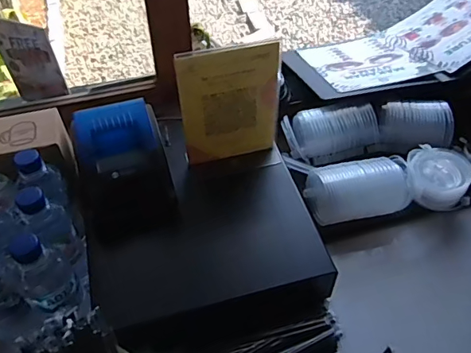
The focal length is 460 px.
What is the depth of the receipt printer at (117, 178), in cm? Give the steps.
Opposite edges: (110, 104), (136, 232)
True size ≈ 19.7 cm
Size in pixels = √((136 - 110)² + (232 - 104)²) = 131 px
Distance = focal length · true size / size in pixels = 460 · 19.7 / 131 = 69.2 cm
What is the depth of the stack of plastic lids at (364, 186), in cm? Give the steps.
Opposite edges: (304, 197), (407, 178)
True size ≈ 17.6 cm
Size in pixels = √((407 - 304)² + (197 - 178)²) = 105 px
Distance = focal length · true size / size in pixels = 460 · 17.6 / 105 = 77.1 cm
